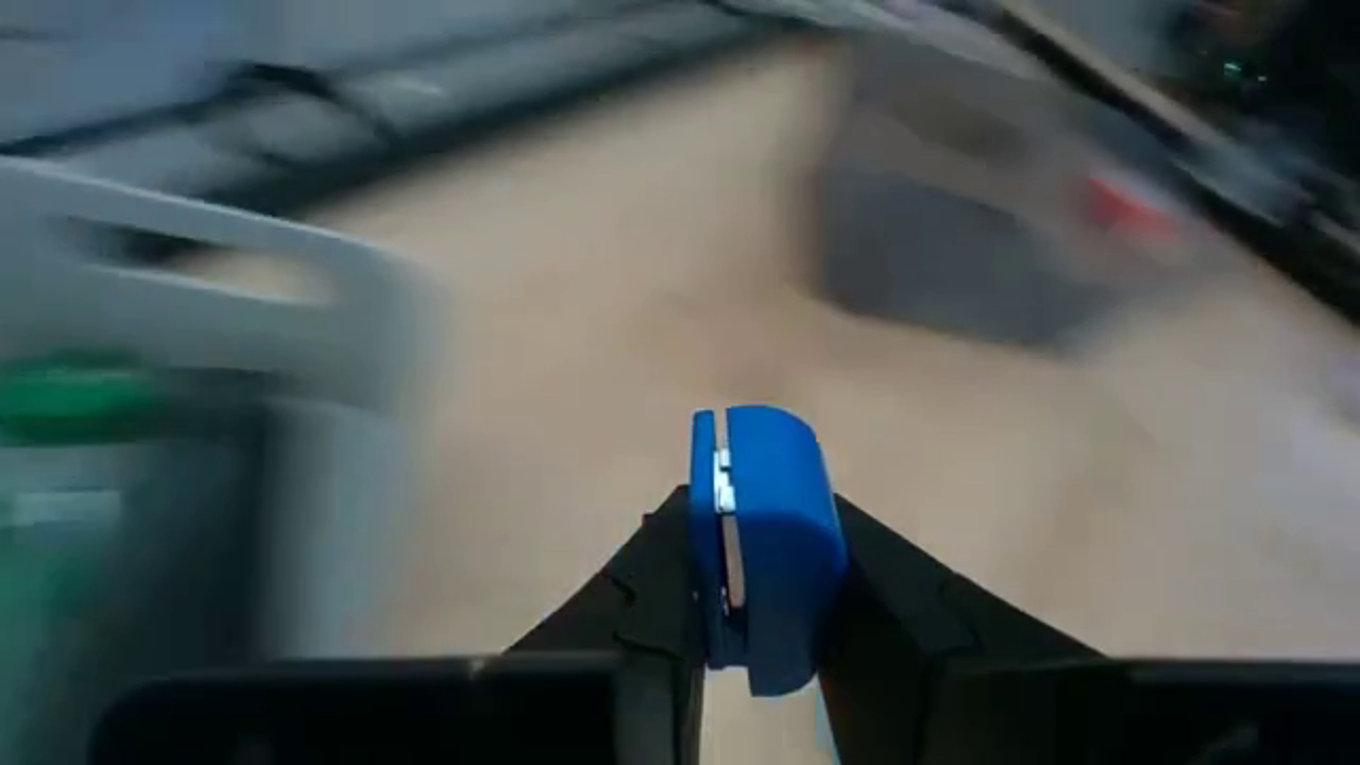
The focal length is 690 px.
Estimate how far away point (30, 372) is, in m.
0.202
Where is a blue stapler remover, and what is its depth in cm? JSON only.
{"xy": [772, 559], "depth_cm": 7.9}
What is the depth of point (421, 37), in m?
0.379
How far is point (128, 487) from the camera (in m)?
0.209
